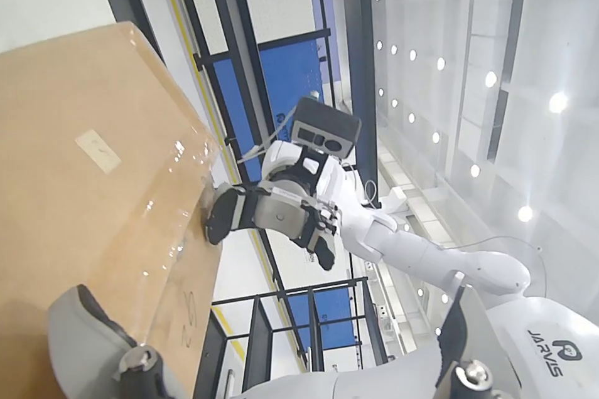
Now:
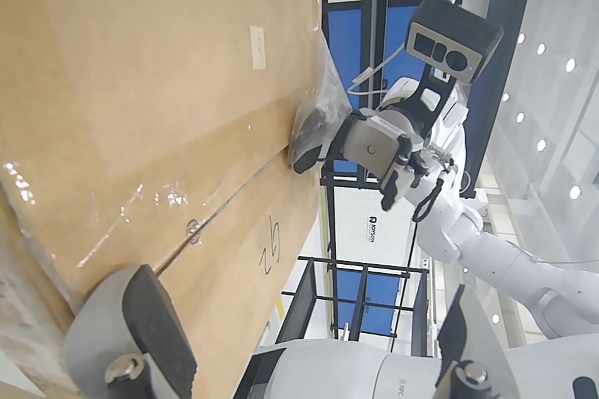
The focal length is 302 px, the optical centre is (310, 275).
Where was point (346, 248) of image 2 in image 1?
[289, 275]
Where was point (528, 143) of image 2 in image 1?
[424, 138]
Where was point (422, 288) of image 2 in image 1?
[366, 295]
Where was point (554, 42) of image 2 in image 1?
[422, 47]
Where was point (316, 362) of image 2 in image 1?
out of view
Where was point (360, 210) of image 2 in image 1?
hidden
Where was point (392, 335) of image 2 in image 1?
[358, 343]
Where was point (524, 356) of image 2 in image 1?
hidden
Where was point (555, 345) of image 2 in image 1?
hidden
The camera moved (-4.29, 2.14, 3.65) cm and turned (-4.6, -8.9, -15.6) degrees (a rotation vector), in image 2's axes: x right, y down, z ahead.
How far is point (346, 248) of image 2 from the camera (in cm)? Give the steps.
In image 1: (289, 275)
Lens distortion: small
Corrected for the turn = (289, 275) rotated by (4.6, 8.9, 15.6) degrees = (340, 252)
Parallax in x = 340 - 346 = -6 px, too small to triangulate
Depth ≈ 393.2 cm
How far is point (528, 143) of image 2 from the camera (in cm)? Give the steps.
In image 1: (424, 138)
Lens distortion: too large to triangulate
Depth ≈ 498.6 cm
